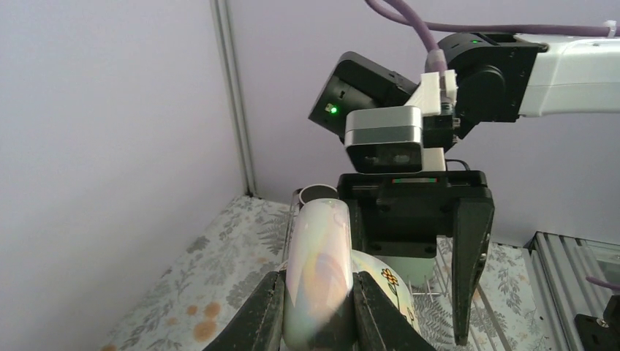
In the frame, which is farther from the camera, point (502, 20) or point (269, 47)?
point (269, 47)

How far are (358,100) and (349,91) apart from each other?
10mm

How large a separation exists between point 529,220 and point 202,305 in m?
0.721

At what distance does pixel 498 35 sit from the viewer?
0.827 ft

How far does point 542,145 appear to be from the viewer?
2.038 ft

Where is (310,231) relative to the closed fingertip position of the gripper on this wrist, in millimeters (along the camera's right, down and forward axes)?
(-2, -17, 3)

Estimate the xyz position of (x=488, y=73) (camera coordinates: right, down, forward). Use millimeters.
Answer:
(122, -70, 217)

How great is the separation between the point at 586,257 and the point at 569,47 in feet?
2.055

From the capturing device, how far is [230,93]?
77.0 centimetres

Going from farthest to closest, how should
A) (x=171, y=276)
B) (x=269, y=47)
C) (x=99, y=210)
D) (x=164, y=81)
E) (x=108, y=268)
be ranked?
1. (x=269, y=47)
2. (x=171, y=276)
3. (x=164, y=81)
4. (x=108, y=268)
5. (x=99, y=210)

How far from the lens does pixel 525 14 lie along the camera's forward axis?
527 mm

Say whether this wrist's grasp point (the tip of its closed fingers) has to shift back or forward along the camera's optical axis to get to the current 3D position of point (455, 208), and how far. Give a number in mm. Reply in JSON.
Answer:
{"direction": "forward", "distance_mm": 102}

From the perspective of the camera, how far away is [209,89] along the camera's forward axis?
0.701m

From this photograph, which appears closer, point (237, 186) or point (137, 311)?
point (137, 311)

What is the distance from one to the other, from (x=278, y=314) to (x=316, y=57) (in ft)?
2.194

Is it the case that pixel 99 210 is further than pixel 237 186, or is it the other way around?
pixel 237 186

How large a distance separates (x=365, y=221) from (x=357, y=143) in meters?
0.089

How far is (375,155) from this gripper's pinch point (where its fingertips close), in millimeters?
100

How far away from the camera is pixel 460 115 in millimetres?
235

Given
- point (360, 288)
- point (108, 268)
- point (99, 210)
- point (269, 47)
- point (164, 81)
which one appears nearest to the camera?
point (360, 288)

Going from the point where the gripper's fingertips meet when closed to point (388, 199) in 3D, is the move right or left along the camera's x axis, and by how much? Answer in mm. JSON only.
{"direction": "right", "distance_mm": 49}

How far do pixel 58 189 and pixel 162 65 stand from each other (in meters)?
0.269

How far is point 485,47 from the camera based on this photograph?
22.0 centimetres

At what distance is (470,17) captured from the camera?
555 millimetres

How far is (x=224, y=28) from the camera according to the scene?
0.697 m

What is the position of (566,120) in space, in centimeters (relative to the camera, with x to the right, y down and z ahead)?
(47.7, -10.2, 58.6)

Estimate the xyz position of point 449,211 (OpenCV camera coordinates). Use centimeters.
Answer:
(9.0, 2.4, 20.6)
